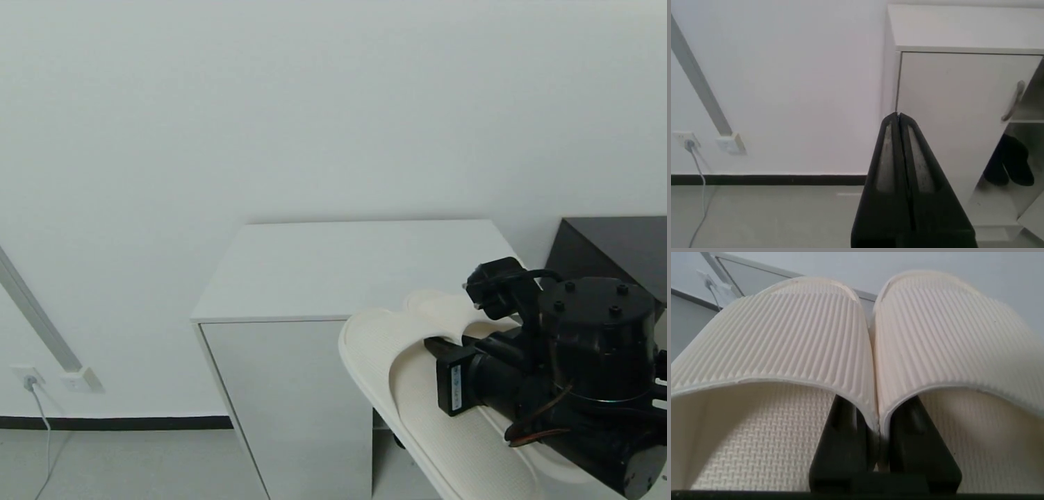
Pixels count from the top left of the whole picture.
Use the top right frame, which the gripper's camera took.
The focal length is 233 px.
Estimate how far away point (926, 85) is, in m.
0.476
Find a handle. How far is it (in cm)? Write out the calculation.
Pixel: (1017, 99)
Edge pixels: (1005, 121), (1023, 81)
Size in pixels = √((1023 − 1005)² + (121 − 81)²) = 44 px
Actual size ≈ 10.1 cm
Distance from the camera = focal length × actual size / size in pixels = 233 × 10.1 / 44 = 53.5 cm
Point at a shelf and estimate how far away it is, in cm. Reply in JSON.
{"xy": [1040, 113], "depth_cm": 68.8}
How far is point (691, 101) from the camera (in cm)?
87.8
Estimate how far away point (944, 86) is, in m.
0.481
